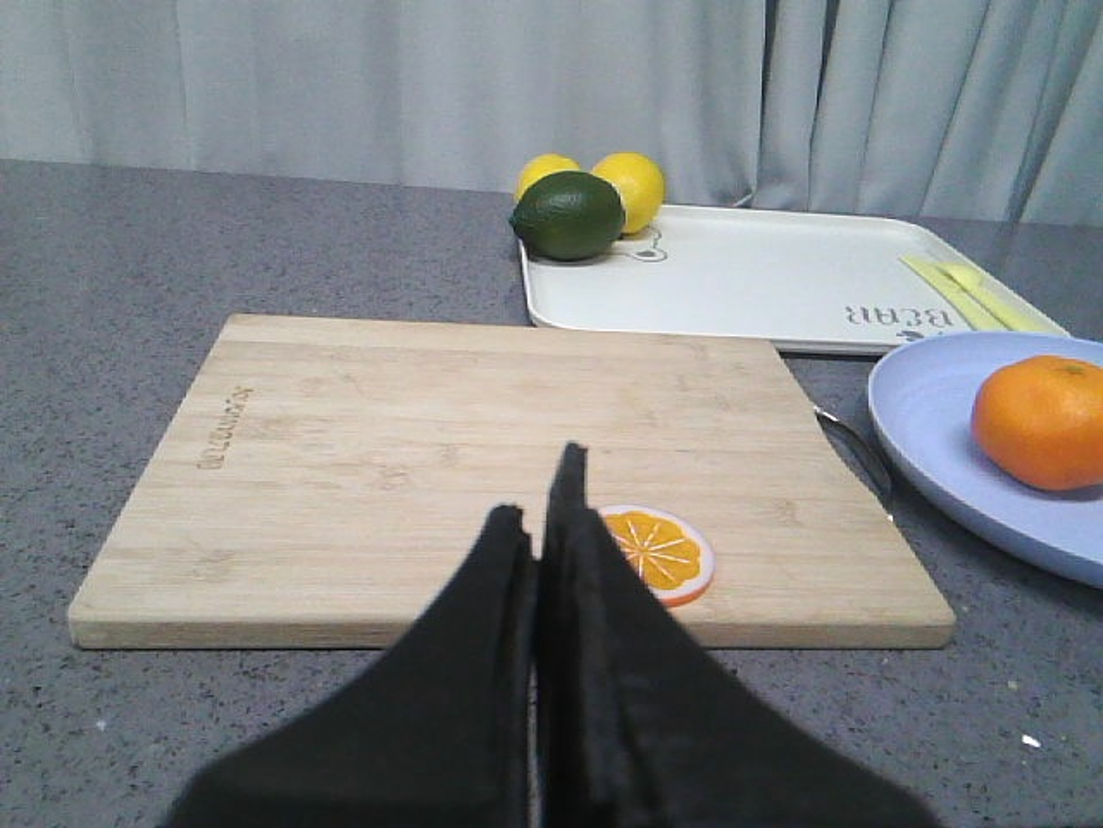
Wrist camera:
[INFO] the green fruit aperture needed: 79 millimetres
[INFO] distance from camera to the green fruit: 622 millimetres
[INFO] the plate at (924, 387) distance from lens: 499 millimetres
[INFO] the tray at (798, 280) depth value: 672 millimetres
